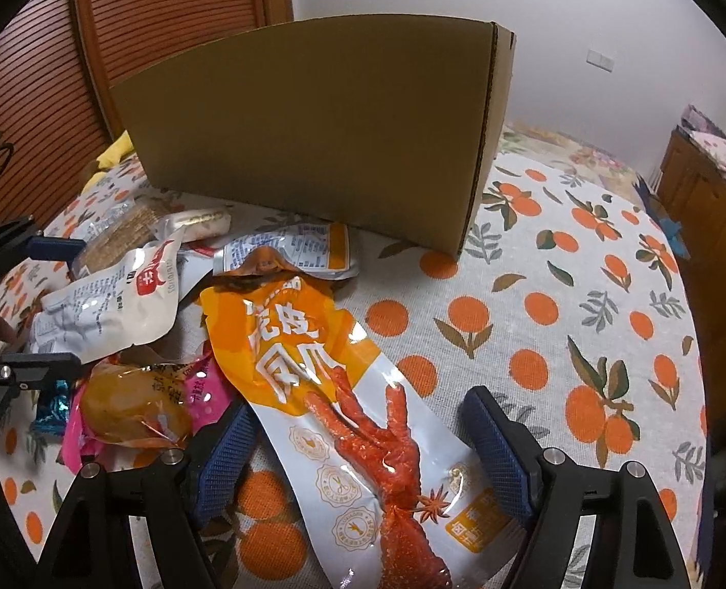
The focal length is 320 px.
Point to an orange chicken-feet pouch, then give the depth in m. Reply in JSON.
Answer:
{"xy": [333, 380], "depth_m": 0.108}

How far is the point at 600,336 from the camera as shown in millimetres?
129

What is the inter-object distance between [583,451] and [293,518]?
0.118m

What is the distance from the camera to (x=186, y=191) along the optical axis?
0.237m

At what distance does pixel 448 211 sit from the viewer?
146 mm

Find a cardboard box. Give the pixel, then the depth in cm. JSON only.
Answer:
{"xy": [318, 135], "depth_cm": 14.4}

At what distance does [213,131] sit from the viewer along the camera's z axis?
16.8 cm

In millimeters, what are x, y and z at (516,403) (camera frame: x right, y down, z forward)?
(64, 44, 114)

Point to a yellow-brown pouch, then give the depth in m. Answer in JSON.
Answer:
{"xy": [134, 406], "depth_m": 0.088}

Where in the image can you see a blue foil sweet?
(52, 411)

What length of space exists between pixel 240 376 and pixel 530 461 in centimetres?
9.9

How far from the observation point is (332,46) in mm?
102

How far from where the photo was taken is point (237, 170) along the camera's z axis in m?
0.190

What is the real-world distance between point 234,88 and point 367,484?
0.194 m

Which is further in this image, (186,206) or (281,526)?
(186,206)

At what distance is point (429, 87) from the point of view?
0.103 m

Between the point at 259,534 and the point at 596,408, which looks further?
the point at 596,408

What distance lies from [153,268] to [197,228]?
49 millimetres

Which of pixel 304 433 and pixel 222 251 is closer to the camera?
pixel 304 433

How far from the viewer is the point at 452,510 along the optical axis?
0.083 metres

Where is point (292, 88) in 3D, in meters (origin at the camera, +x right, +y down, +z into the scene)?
(-0.034, -0.100, 0.126)
